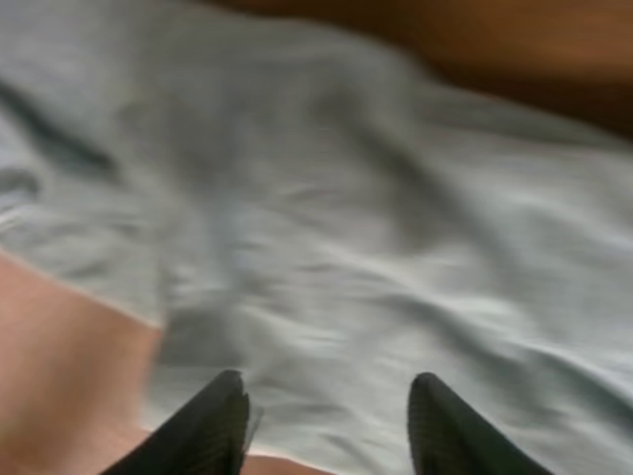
| point x=554, y=289 camera distance | 114 millimetres |
| est. distance point x=344, y=120 to point x=554, y=289 | 78 millimetres |
| distance camera to point x=344, y=120 | 134 millimetres |
| nearer of point x=274, y=319 and point x=7, y=430 | Point x=274, y=319 |
| which farther point x=131, y=378 or point x=363, y=404 | Point x=131, y=378 |
